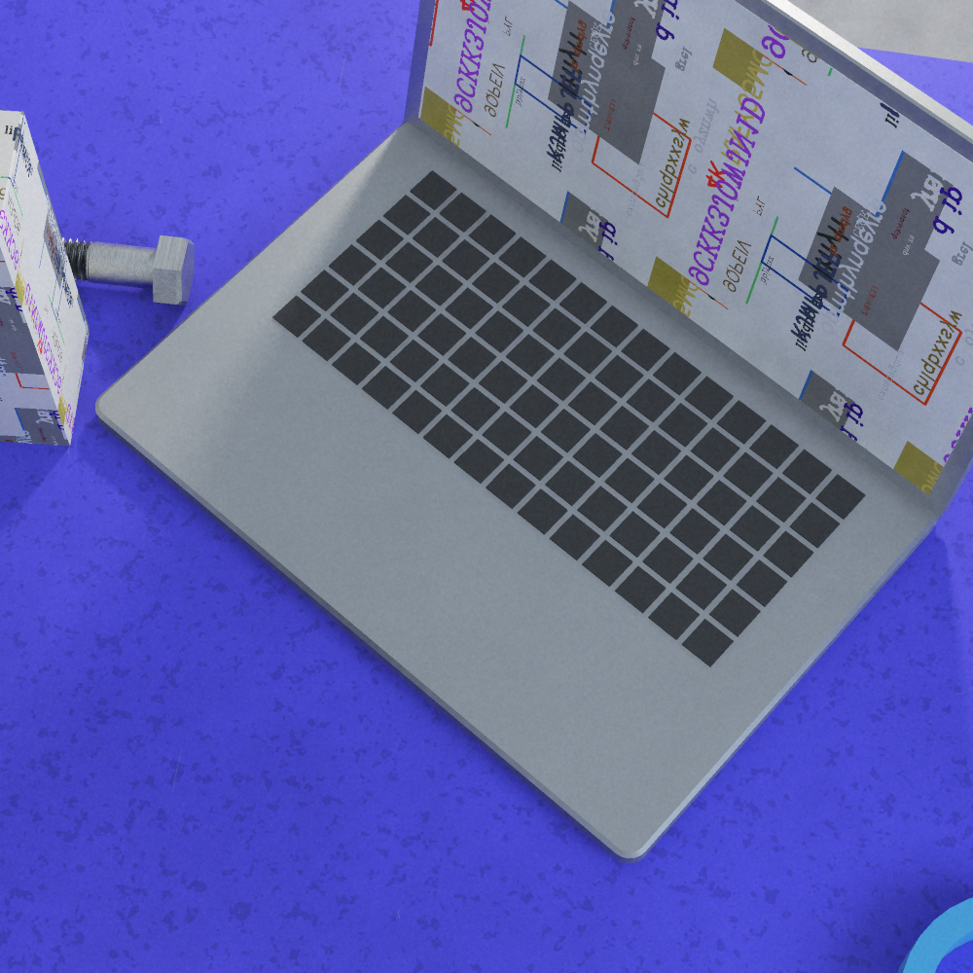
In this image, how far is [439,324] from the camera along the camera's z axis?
101.5 centimetres

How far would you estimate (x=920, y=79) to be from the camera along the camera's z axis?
109.6 cm

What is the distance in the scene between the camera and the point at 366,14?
1111 mm

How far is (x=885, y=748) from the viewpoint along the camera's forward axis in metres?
0.937

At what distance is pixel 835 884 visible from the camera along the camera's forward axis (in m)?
0.910

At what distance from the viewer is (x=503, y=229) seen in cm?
103.8

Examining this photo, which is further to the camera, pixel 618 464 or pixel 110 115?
pixel 110 115

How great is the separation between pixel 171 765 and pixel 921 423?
35.6cm

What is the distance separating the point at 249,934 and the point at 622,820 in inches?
6.36

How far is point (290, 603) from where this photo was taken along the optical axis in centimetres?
96.5

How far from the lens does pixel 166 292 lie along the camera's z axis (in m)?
1.012

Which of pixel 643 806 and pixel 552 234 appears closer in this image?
pixel 643 806

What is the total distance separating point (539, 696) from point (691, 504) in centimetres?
11.5

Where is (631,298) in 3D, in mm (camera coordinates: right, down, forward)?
(68, -89, 1023)

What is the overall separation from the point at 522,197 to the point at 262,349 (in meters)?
0.146

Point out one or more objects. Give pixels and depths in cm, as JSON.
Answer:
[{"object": "bolt", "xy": [137, 266], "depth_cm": 101.4}]

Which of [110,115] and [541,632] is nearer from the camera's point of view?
[541,632]

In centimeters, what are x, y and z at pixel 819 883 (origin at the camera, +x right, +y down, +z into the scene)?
(14.0, 16.6, 91.0)
